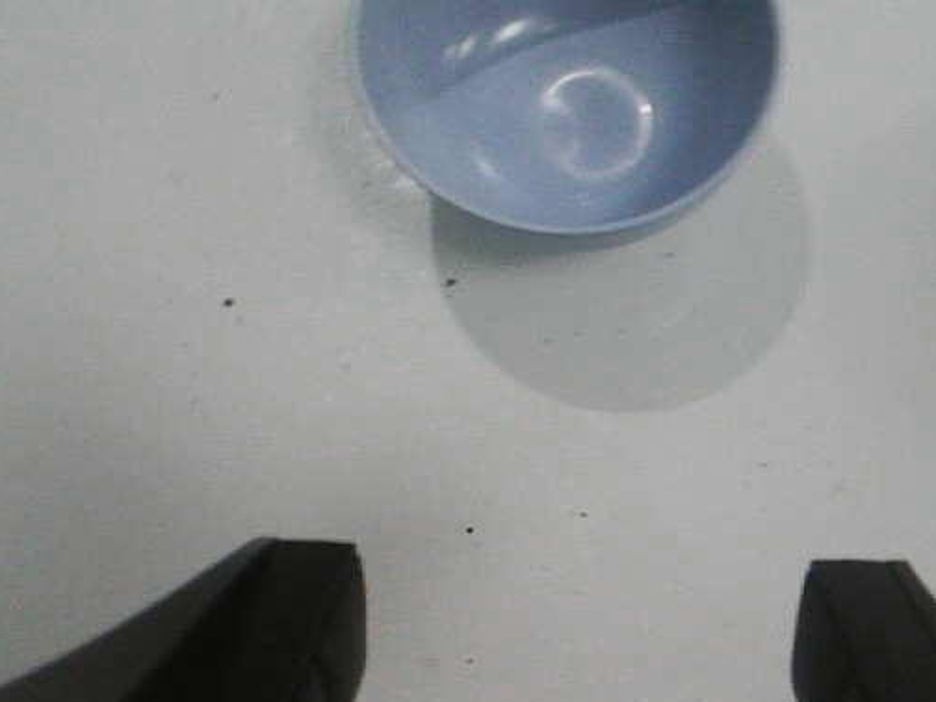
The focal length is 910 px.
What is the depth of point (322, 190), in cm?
33.7
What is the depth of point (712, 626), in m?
0.29
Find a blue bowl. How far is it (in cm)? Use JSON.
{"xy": [548, 116], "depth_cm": 34.2}
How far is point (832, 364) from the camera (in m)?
0.31
